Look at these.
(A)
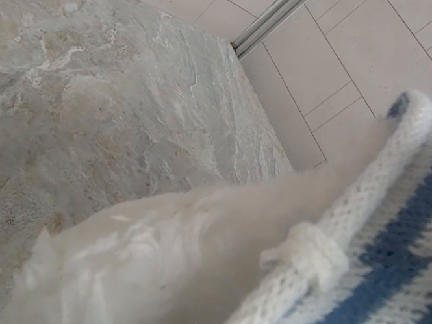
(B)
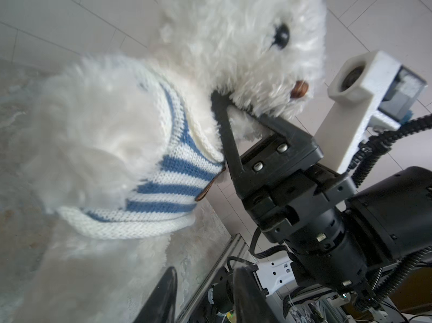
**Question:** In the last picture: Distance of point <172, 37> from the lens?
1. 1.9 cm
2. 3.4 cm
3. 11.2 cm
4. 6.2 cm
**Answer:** 3

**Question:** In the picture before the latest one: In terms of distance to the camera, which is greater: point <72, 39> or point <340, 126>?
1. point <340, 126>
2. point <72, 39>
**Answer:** 1

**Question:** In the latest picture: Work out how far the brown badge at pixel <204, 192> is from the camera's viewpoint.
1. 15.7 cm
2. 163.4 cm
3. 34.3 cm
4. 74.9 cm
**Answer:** 1

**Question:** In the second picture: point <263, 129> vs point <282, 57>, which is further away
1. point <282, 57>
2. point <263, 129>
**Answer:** 2

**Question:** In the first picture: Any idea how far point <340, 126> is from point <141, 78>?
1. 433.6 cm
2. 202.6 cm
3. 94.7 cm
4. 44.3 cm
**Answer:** 4

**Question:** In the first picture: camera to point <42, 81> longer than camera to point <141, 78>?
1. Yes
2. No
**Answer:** 2

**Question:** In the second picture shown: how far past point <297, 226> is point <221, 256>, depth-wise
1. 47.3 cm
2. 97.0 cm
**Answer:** 1

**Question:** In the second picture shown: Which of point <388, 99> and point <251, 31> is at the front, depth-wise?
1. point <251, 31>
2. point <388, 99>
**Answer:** 1

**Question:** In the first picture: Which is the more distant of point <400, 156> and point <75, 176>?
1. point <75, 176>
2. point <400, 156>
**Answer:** 1

